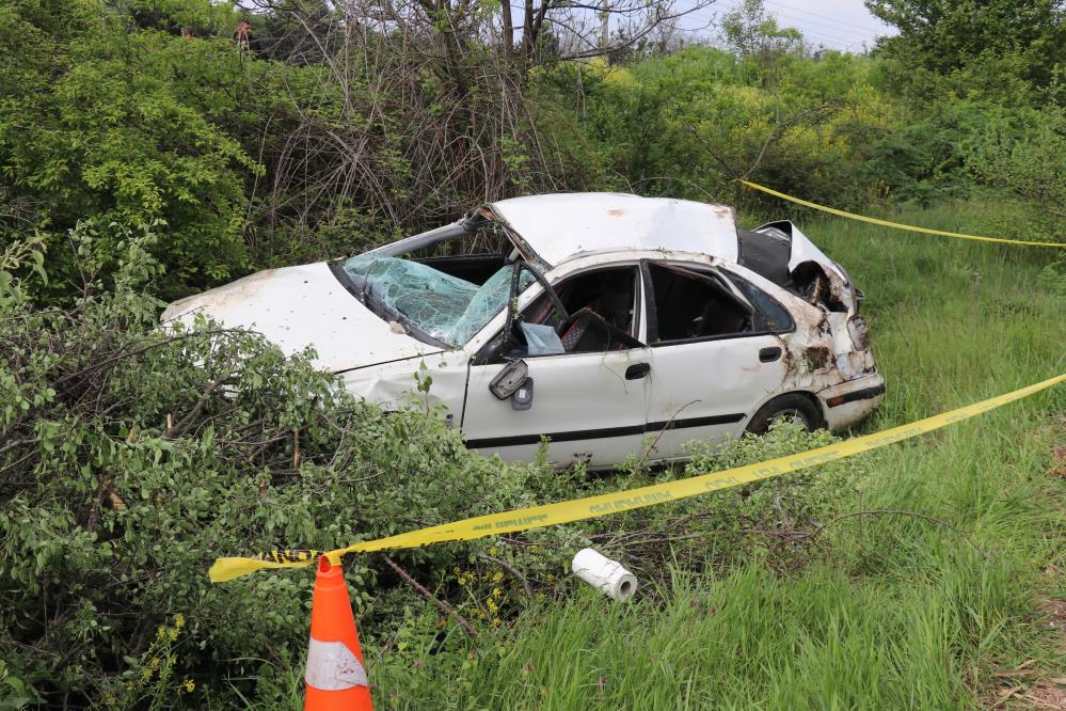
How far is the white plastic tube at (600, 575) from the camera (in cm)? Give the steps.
Opposite edges: (574, 555), (635, 593)
Physical size ≈ 26.5 cm
Size in the image = √((635 - 574)² + (593 - 555)²) = 72 px
Focal length ≈ 950 px
Distance from the camera = focal length × physical size / size in the image = 950 × 26.5 / 72 = 349.7 cm
